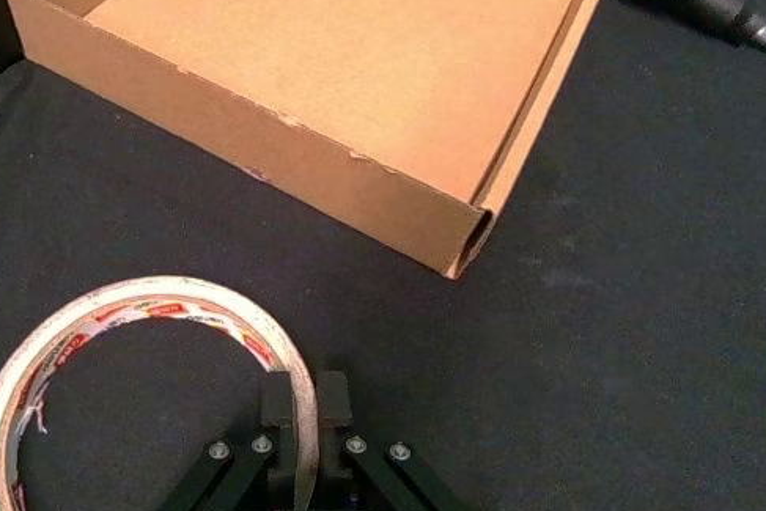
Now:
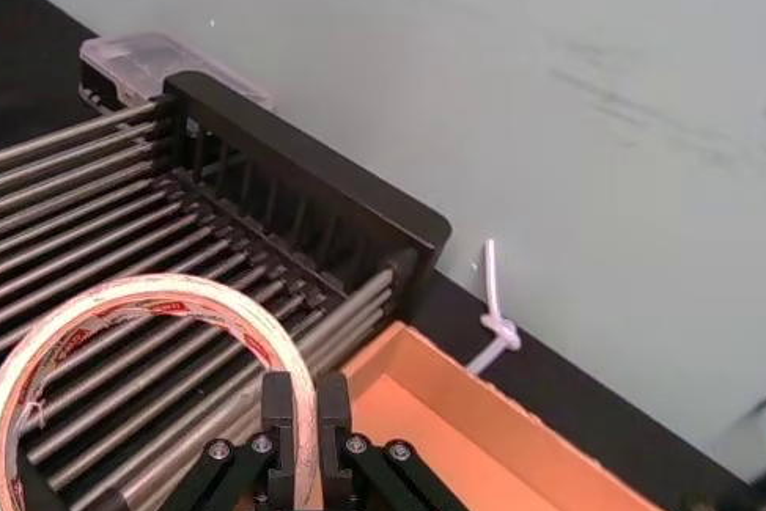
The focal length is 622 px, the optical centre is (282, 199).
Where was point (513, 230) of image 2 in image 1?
out of view
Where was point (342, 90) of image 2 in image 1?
out of view
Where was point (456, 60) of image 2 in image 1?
out of view
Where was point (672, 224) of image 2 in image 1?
out of view
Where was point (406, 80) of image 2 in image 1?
out of view
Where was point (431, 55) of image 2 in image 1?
out of view
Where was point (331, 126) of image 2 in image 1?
out of view
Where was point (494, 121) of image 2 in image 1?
out of view
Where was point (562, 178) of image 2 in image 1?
out of view
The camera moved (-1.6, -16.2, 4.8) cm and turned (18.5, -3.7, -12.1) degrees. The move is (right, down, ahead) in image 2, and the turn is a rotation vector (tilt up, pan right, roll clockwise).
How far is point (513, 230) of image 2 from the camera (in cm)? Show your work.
Same point in image 1: out of view, so can't triangulate
Estimated depth ~ 40.0 cm
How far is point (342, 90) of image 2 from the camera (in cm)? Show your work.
Same point in image 1: out of view, so can't triangulate
Estimated depth ~ 46.4 cm
